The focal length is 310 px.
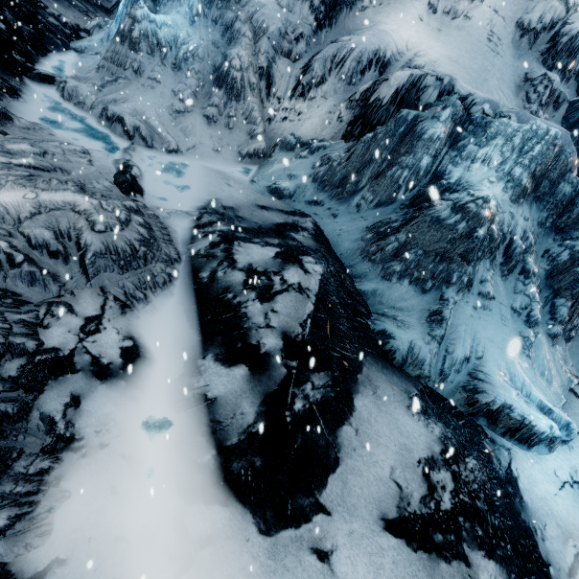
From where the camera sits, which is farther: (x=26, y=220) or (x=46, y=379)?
(x=26, y=220)

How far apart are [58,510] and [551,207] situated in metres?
13.5

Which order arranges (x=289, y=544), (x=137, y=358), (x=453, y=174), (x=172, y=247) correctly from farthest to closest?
(x=453, y=174) → (x=172, y=247) → (x=137, y=358) → (x=289, y=544)

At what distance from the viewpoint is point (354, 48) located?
12.3 m

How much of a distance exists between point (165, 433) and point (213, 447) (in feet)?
2.62

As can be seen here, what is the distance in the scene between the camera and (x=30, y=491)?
367cm

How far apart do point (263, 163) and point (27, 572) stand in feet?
39.9

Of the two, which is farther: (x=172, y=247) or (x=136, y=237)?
(x=172, y=247)

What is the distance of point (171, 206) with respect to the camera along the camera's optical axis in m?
8.53

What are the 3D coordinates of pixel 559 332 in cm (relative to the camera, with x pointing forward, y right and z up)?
(939, 811, -127)

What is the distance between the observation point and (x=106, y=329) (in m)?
5.19

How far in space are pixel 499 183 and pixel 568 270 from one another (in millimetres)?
3322

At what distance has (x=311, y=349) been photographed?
582cm

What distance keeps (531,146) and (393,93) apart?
4452 millimetres

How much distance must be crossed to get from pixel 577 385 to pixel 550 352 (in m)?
1.35

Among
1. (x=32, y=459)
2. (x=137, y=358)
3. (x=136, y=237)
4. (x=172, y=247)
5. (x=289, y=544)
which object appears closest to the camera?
(x=32, y=459)

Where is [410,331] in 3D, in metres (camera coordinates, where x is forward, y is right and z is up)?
(7.60, 2.97, -1.01)

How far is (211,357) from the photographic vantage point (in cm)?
569

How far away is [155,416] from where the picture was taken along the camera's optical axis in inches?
198

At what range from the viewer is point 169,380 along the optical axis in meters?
5.42

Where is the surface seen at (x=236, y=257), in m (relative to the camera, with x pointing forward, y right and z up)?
(7.04, -1.23, 0.75)

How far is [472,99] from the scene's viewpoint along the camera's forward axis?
32.0 feet

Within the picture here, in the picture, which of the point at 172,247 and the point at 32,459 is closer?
the point at 32,459
